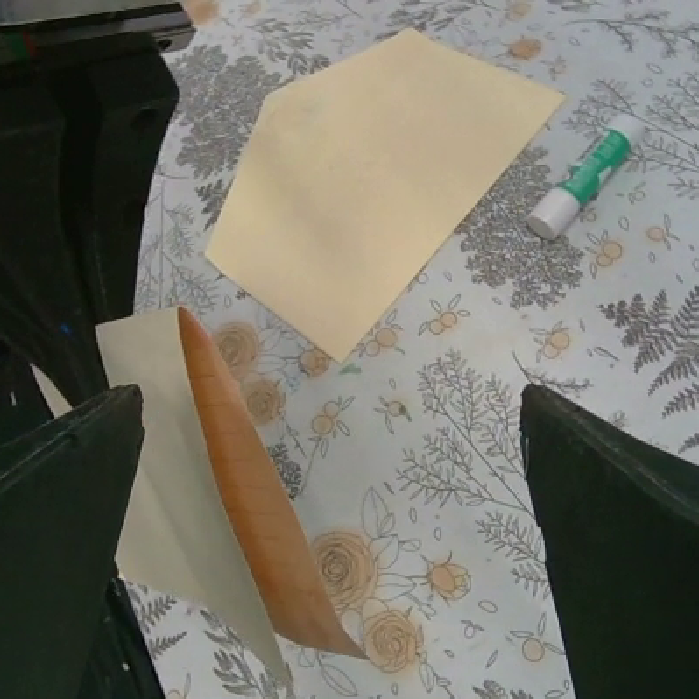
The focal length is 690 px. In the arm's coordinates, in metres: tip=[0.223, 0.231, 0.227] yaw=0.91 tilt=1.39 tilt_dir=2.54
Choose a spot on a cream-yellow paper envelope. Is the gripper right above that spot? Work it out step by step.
Cream-yellow paper envelope: at (375, 151)
Where the gripper would land: (473, 561)
Error right in the picture ≈ -0.038 m
Error up in the picture ≈ 0.258 m
Picture right, in the arm's axes = (cos(yaw), sin(yaw)) = (cos(0.91), sin(0.91)) = (0.614, 0.790)
Picture up, in the arm's axes = (-sin(yaw), cos(yaw)) = (-0.790, 0.614)
Move = error right × picture right + error up × picture up = -0.038 × (0.614, 0.790) + 0.258 × (-0.790, 0.614) = (-0.227, 0.128) m
Target = tip + move = (0.223, 0.231) + (-0.227, 0.128) = (-0.004, 0.359) m
Length of the move = √((-0.227)² + 0.128²) = 0.261 m
Lined up (within 0.02 m)? 0.261 ≥ 0.02, so no
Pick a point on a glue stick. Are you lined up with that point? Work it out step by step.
Glue stick: at (563, 204)
Where the gripper would land: (473, 561)
Error right in the picture ≈ 0.070 m
Error up in the picture ≈ 0.179 m
Picture right, in the arm's axes = (cos(yaw), sin(yaw)) = (cos(0.91), sin(0.91)) = (0.614, 0.790)
Picture up, in the arm's axes = (-sin(yaw), cos(yaw)) = (-0.790, 0.614)
Move = error right × picture right + error up × picture up = 0.070 × (0.614, 0.790) + 0.179 × (-0.790, 0.614) = (-0.098, 0.165) m
Target = tip + move = (0.223, 0.231) + (-0.098, 0.165) = (0.125, 0.396) m
Length of the move = √((-0.098)² + 0.165²) = 0.192 m
Lined up (within 0.02 m)? 0.192 ≥ 0.02, so no
